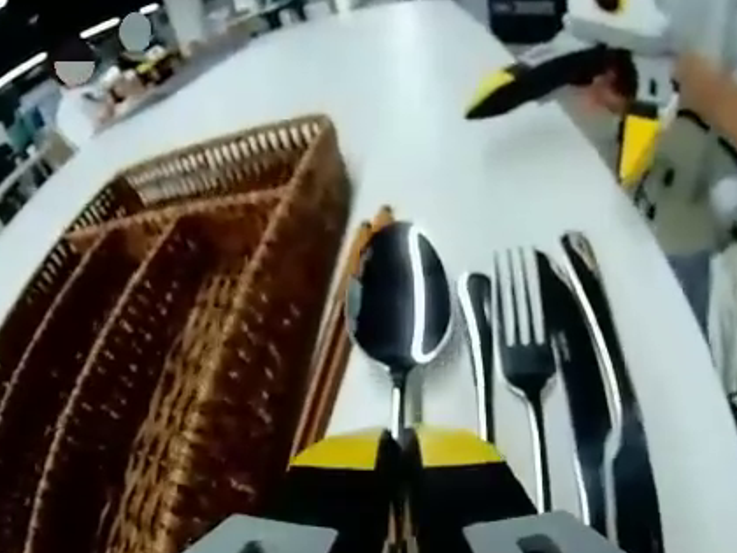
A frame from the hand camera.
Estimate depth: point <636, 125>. 16.4 centimetres
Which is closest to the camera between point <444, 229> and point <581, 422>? Point <581, 422>
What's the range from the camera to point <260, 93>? 54.0 centimetres
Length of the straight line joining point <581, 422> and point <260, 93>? 60.9 centimetres
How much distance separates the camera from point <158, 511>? 12.5 centimetres
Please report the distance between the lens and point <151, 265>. 19.7 centimetres
